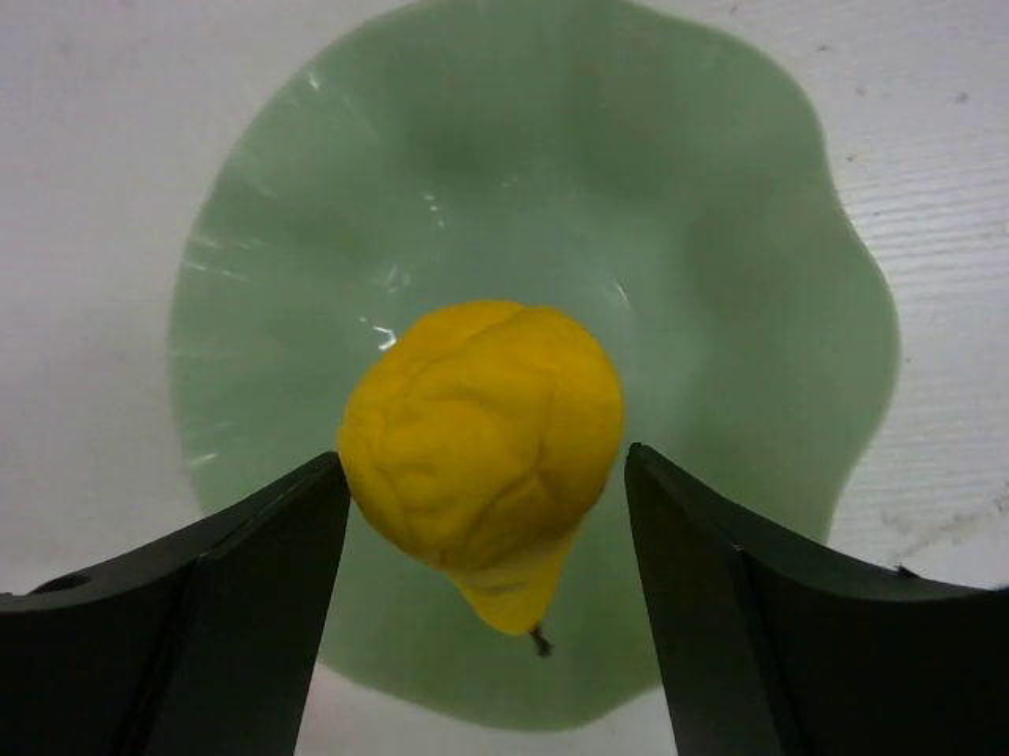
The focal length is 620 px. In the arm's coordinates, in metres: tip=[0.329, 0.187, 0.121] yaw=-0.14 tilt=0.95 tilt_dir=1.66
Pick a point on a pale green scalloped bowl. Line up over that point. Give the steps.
Pale green scalloped bowl: at (596, 158)
Spot straight below the gripper: (486, 463)
Gap right in the picture ≈ 0.016 m
Gap up in the picture ≈ 0.098 m
Picture right, in the arm's axes = (cos(yaw), sin(yaw)) = (cos(-0.14), sin(-0.14)) = (0.990, -0.140)
Picture up, in the arm's axes = (-sin(yaw), cos(yaw)) = (0.140, 0.990)
Move = gap right × picture right + gap up × picture up = 0.016 × (0.990, -0.140) + 0.098 × (0.140, 0.990) = (0.030, 0.095) m
Goal = tip + move = (0.329, 0.187) + (0.030, 0.095) = (0.359, 0.282) m
Length of the move = √(0.030² + 0.095²) = 0.100 m
Lined up to begin with (within 0.02 m)? 0.100 ≥ 0.02, so no
